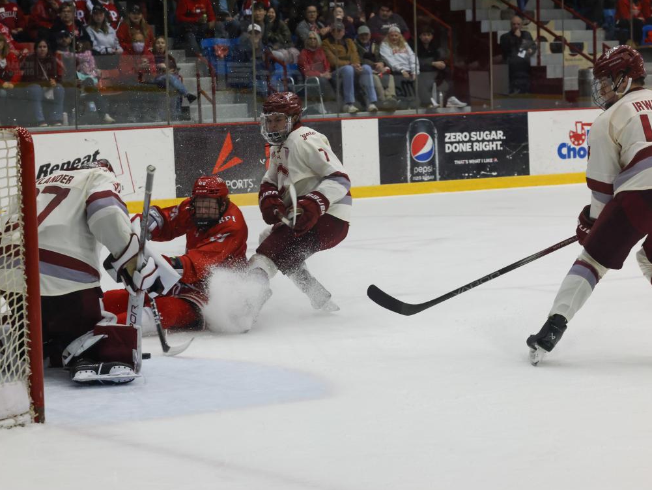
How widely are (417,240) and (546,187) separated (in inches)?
268

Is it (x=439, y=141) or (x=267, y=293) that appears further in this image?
(x=439, y=141)

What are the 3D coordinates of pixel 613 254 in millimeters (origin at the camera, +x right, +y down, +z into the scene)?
(1029, 33, 7040)

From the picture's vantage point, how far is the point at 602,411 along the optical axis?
5965mm

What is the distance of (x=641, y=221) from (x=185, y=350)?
192cm

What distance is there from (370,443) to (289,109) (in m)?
4.08

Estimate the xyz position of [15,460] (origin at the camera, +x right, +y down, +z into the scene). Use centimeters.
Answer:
(-82, 57, 519)

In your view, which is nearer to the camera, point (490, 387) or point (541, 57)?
point (490, 387)

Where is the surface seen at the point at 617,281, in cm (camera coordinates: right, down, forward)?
(157, 20, 1064)

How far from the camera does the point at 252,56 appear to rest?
18.7 m

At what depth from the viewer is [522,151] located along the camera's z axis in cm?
2081

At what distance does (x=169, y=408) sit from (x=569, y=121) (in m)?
15.5

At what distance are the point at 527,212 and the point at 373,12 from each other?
4.56 metres

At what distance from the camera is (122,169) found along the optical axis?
17.1m

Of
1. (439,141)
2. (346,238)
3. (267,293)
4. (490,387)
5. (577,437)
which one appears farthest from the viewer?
(439,141)

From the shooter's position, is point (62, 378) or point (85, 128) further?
point (85, 128)

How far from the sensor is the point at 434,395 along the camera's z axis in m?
6.45

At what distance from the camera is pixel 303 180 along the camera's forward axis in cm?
941

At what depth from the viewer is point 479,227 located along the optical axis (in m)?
15.0

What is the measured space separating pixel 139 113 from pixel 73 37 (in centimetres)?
89

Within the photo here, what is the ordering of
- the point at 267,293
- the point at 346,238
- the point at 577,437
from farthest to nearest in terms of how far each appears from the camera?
the point at 346,238 → the point at 267,293 → the point at 577,437

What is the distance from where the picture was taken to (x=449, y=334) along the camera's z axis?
8.45 metres

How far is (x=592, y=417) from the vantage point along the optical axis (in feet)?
19.1
